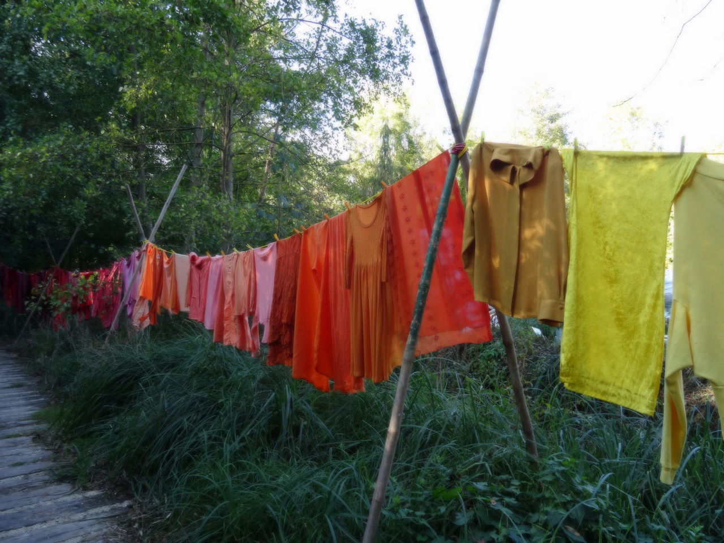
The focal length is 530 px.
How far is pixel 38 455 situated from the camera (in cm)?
480

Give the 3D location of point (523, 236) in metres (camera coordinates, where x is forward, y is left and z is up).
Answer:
(2.10, -0.64, 0.14)

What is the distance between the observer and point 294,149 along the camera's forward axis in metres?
10.2

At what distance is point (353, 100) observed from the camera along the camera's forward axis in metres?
8.93

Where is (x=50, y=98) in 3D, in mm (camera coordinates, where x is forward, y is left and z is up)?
(10641, 6311, 3507)

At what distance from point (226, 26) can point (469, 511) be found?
5.98 m

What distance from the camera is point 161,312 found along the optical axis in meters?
7.77

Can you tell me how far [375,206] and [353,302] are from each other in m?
0.56

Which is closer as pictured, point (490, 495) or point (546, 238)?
point (546, 238)

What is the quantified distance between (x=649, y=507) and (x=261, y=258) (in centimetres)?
321

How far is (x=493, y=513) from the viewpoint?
246cm

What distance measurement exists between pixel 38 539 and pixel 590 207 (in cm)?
367

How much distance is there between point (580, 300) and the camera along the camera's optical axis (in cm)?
183

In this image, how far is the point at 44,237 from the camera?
12.2m

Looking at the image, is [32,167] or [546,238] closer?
[546,238]

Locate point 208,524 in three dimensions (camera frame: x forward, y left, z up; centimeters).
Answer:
(307, 90, -147)

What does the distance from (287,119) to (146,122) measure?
3.13 m

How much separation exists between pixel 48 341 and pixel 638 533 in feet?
33.9

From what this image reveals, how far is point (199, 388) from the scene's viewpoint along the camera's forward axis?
183 inches

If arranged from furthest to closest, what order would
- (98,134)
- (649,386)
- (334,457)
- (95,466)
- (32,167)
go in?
(98,134) → (32,167) → (95,466) → (334,457) → (649,386)

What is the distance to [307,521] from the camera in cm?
276

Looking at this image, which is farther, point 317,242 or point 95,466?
point 95,466

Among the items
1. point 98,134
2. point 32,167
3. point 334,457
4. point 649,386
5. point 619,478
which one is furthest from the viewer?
point 98,134
